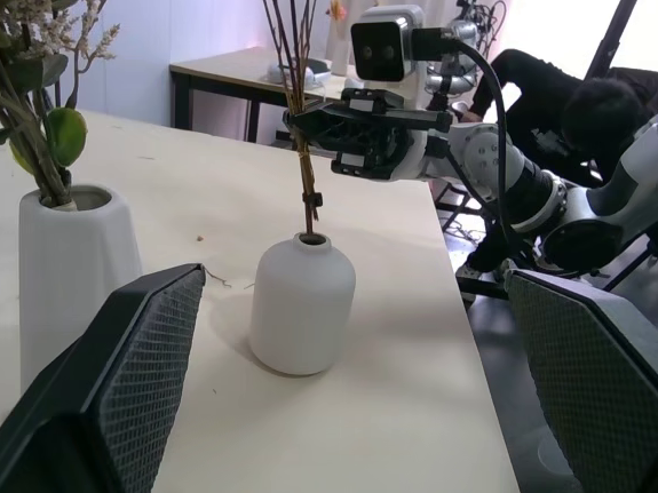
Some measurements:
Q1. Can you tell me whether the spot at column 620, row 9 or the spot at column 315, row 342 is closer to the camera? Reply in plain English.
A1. The spot at column 315, row 342 is nearer the lens.

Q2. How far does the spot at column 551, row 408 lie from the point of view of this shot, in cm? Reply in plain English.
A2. Looks like 8.2 centimeters.

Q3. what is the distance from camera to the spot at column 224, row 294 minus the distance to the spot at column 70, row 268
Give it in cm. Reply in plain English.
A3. By about 18.7 centimeters.

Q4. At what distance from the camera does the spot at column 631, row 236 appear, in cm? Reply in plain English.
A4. 40.0 centimeters from the camera.

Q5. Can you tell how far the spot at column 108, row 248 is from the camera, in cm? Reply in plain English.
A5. Its depth is about 21.0 centimeters.

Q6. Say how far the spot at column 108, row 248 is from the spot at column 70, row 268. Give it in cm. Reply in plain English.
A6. 2.0 centimeters or so.

